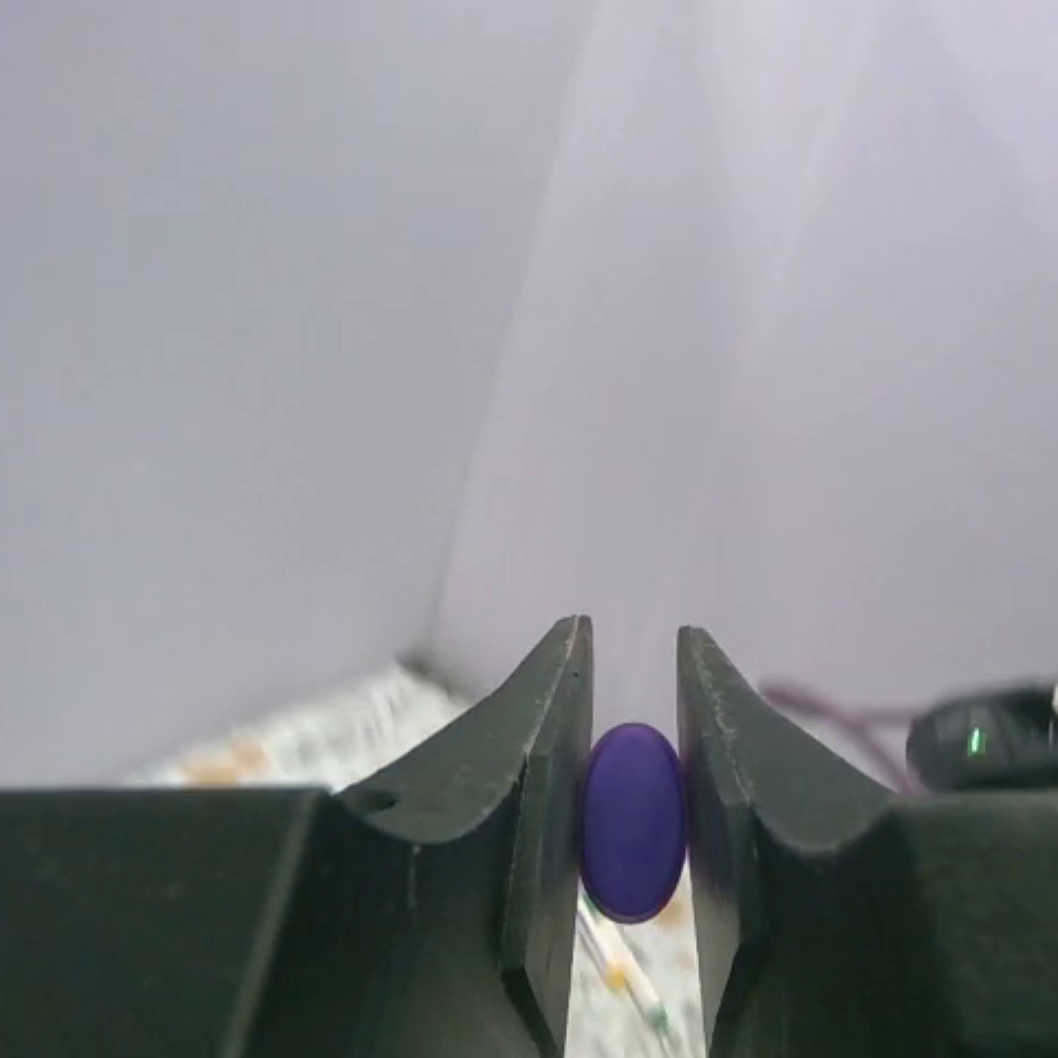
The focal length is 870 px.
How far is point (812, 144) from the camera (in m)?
0.701
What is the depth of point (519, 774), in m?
0.082
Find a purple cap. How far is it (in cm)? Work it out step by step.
Position in the image: (631, 799)
Opposite edges: (632, 724), (632, 922)
Size in pixels = 922 - 724 = 198 px
Actual size: about 2.5 cm
Distance = focal length * actual size / size in pixels = 870 * 2.5 / 198 = 11.0 cm
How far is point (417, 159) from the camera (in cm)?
64.7
